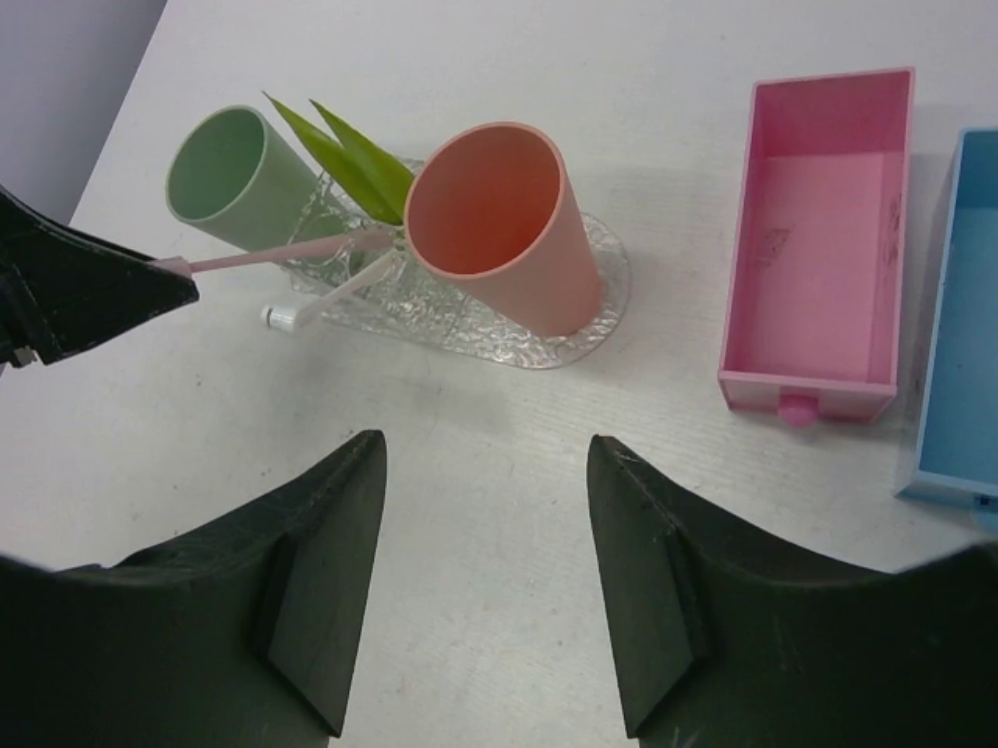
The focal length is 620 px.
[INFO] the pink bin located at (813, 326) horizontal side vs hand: right
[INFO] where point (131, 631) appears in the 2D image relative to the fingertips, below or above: below
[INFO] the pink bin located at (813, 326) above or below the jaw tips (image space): above
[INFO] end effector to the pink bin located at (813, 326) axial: 6.4 in
